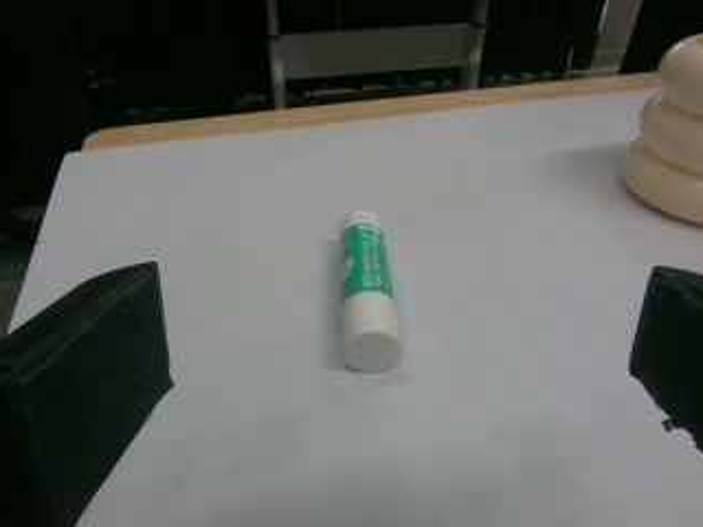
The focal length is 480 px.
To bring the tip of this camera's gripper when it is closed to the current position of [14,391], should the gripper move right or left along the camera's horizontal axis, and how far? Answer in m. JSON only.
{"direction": "left", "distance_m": 0.049}

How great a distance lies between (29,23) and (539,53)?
85.11 inches

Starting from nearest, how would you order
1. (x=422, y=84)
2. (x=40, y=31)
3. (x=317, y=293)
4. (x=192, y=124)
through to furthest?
(x=317, y=293)
(x=192, y=124)
(x=40, y=31)
(x=422, y=84)

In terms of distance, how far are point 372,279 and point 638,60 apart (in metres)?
1.604

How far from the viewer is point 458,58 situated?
1842mm

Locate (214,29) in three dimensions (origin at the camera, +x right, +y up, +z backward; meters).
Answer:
(-0.464, 0.790, -1.607)

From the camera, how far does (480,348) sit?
0.734ft

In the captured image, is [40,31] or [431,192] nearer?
[431,192]

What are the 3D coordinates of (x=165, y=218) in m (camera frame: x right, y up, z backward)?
(-0.120, 0.029, -0.309)

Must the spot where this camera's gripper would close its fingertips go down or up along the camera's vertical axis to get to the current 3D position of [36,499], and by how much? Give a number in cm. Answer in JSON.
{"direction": "down", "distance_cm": 2.1}

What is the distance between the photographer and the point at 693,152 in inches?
11.22

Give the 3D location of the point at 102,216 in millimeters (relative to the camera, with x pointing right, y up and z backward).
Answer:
(-162, 31, -310)

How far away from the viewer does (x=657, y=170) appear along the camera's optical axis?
1.008 feet

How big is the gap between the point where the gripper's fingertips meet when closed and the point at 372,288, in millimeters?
106

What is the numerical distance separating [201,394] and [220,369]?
0.014 meters

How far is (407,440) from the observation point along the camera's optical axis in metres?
0.186

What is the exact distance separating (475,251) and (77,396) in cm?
24.7

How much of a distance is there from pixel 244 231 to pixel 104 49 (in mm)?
1722

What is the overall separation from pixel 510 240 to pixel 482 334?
0.087 metres

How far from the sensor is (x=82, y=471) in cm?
6.5

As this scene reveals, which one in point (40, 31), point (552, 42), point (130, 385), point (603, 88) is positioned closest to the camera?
point (130, 385)

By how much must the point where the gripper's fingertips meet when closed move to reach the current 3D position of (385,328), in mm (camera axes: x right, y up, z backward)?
(4, -20, -88)

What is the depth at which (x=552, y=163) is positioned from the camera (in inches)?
14.80

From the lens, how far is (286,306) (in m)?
0.245

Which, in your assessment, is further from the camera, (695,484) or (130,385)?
(695,484)

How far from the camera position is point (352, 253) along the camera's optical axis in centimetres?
24.3

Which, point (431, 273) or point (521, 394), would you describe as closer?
point (521, 394)
